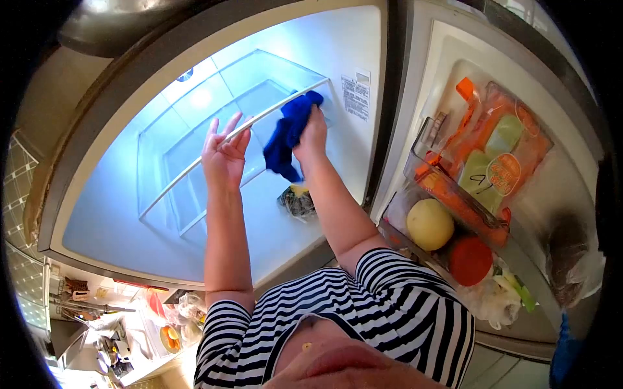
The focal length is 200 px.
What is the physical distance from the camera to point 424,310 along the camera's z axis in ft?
0.525

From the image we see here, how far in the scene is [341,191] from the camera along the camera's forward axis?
0.385 metres

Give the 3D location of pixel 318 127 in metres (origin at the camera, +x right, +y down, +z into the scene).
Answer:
(0.019, -0.147, 0.351)

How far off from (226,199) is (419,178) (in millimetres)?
287

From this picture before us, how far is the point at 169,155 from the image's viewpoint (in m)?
0.536

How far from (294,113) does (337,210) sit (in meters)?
0.204

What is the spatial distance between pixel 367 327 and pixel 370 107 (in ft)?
1.076

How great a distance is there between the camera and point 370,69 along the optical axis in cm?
23.1

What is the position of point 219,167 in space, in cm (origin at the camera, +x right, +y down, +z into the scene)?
(-14.3, -6.3, 29.5)

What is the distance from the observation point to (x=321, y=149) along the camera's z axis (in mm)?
363

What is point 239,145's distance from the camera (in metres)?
0.326

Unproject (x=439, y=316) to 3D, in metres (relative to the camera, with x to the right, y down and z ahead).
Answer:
(0.131, 0.110, 0.143)

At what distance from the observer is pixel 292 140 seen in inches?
14.03

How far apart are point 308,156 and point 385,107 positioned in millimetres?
174

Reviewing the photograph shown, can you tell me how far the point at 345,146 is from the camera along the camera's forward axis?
483 mm

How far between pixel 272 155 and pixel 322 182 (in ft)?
0.396

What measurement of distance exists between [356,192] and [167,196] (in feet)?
1.845

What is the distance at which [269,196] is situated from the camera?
756 millimetres
